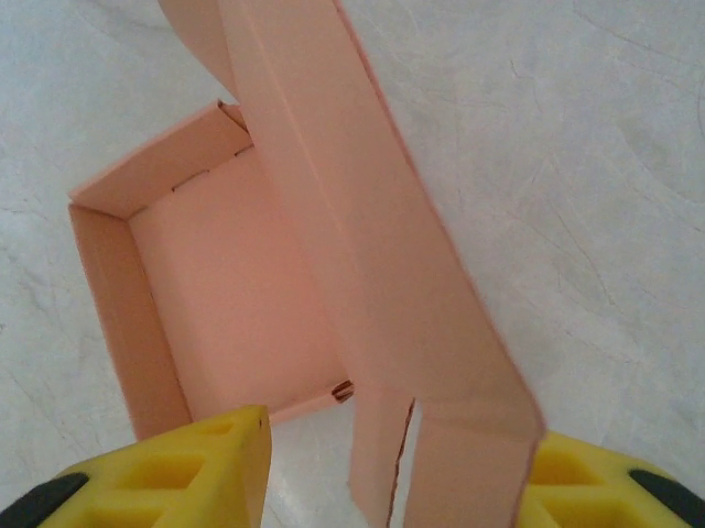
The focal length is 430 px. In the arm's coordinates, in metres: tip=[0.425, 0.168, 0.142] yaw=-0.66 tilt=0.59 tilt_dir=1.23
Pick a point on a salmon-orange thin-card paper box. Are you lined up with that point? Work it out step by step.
Salmon-orange thin-card paper box: pixel (268, 253)
Spot straight below the gripper: (405, 360)
Offset right in the picture: about -0.075 m
Offset up in the picture: about 0.058 m
Picture right, in the arm's axes = (cos(yaw), sin(yaw)) = (cos(-0.66), sin(-0.66)) = (0.790, -0.613)
Picture up, in the arm's axes = (-sin(yaw), cos(yaw)) = (0.613, 0.790)
Move = offset right * picture right + offset up * picture up = -0.075 * (0.790, -0.613) + 0.058 * (0.613, 0.790) = (-0.024, 0.092) m
Goal = tip + move = (0.425, 0.168) + (-0.024, 0.092) = (0.401, 0.260) m
Length of the move = sqrt((-0.024)^2 + 0.092^2) = 0.095 m
Lined up (within 0.02 m)? 0.095 >= 0.02, so no
